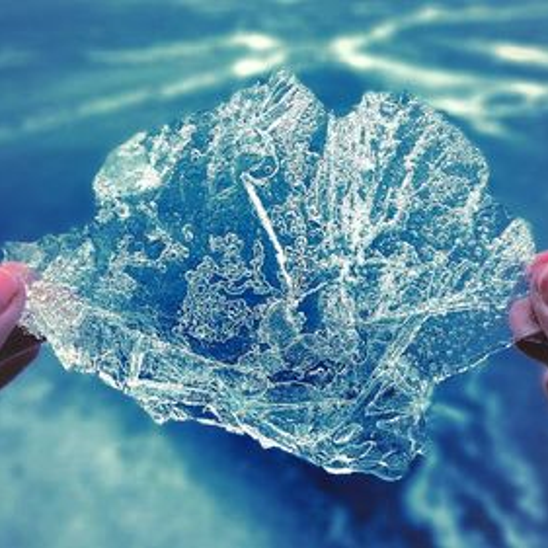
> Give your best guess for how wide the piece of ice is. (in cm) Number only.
17.5
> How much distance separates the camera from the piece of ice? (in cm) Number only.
41.5
